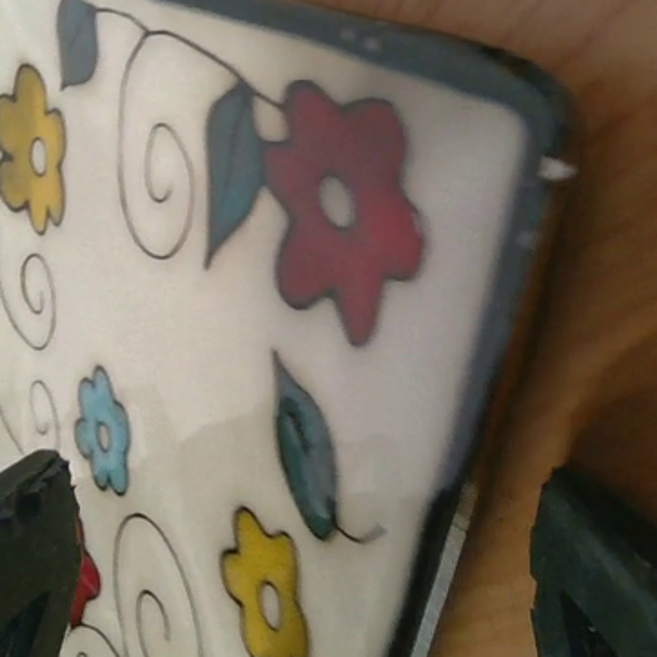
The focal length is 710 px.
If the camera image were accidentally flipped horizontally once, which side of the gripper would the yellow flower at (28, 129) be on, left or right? Right
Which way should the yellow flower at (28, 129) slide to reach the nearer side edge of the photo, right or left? Left
